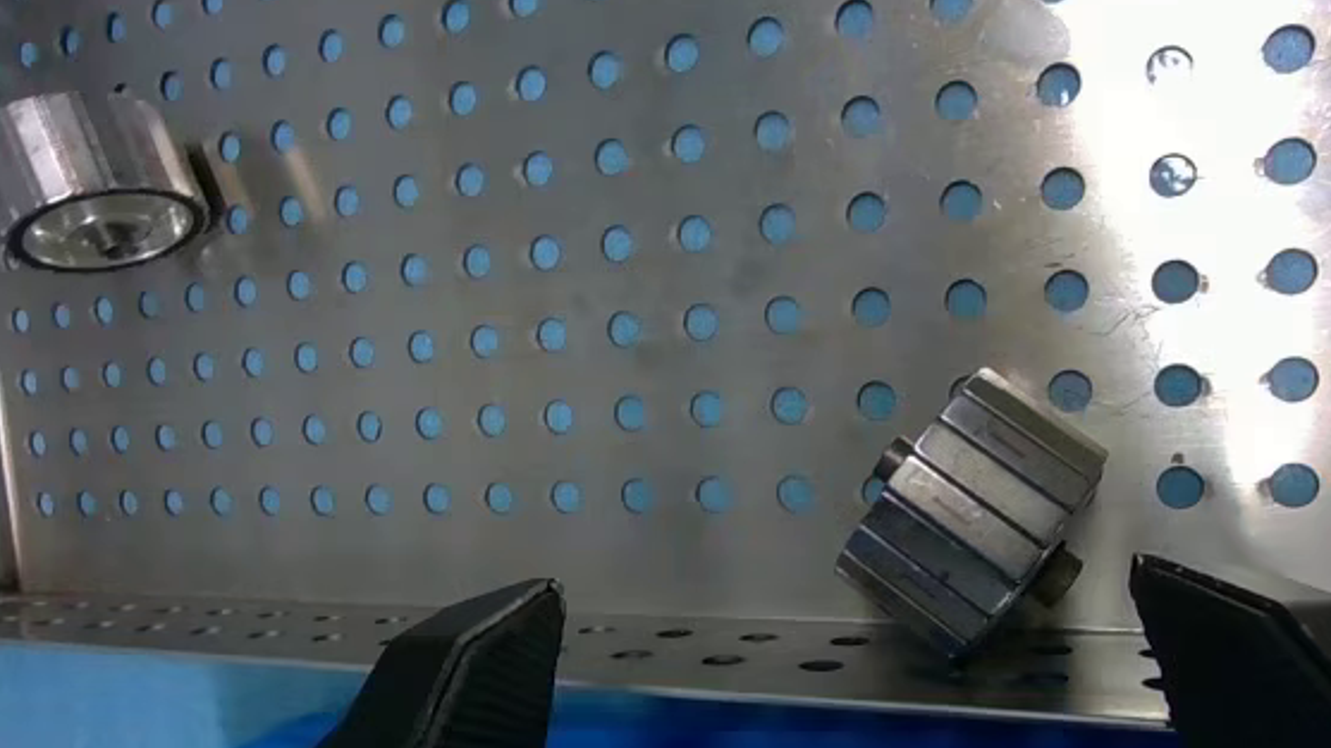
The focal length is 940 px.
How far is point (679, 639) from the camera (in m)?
0.185
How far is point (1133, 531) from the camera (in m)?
0.168
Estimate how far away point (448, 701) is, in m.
0.073
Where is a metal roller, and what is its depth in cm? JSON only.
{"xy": [96, 189], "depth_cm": 21.1}
